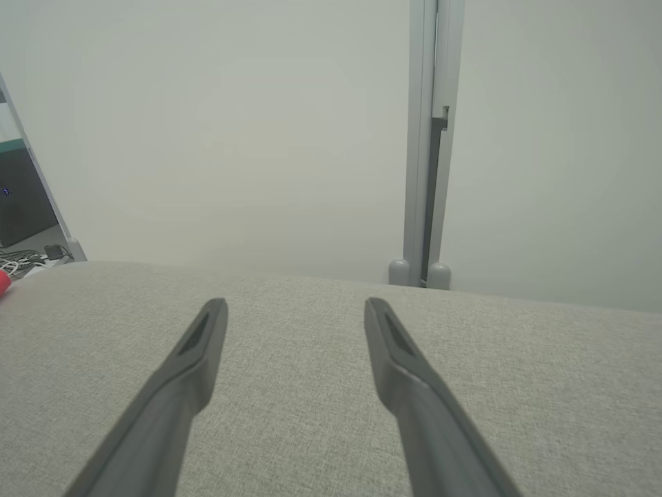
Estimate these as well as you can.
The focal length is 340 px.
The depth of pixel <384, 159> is 616 mm.
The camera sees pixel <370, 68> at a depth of 563 mm.
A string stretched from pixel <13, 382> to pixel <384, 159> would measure 576 mm.
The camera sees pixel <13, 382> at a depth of 234 mm.
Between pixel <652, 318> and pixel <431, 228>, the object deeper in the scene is pixel <431, 228>.
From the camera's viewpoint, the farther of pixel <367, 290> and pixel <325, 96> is pixel <325, 96>.
